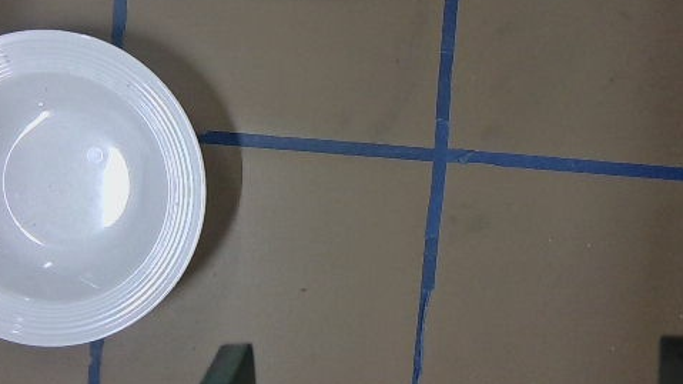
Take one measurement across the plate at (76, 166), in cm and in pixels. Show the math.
True size: about 22.0 cm
Edges: (74, 33), (74, 343)
Apparent size = 343 - 33 = 310 px
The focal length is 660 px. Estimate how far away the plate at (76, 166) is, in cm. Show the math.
Distance = focal length * true size / apparent size = 660 * 22.0 / 310 = 46.8 cm
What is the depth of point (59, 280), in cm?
48.3
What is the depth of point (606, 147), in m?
0.498
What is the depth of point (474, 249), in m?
0.501
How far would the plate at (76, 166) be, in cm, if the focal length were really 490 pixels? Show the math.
Distance = focal length * true size / apparent size = 490 * 22.0 / 310 = 34.8 cm
